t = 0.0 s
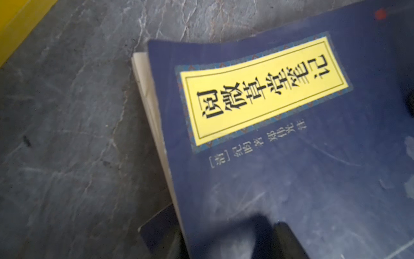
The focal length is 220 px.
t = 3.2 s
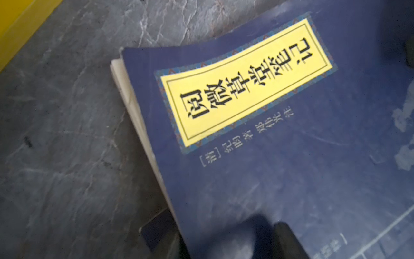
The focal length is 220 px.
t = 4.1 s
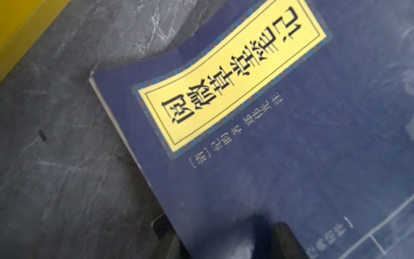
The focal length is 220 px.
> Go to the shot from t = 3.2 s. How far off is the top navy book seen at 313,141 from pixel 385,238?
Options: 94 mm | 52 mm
52 mm
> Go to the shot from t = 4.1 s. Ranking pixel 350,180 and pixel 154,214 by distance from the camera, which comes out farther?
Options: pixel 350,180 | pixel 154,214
pixel 154,214
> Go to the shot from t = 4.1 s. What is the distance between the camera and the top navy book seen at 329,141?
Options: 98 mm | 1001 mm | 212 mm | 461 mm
98 mm
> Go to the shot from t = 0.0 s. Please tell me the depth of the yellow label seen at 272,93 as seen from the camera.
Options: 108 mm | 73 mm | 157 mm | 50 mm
108 mm
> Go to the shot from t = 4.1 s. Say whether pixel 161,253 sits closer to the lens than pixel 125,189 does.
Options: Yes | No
Yes
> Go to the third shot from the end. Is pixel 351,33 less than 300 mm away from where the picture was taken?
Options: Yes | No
Yes
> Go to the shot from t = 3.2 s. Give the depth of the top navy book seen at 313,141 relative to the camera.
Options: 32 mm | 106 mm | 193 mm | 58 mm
106 mm
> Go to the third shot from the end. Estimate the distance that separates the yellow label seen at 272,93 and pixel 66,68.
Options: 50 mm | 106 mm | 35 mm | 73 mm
106 mm
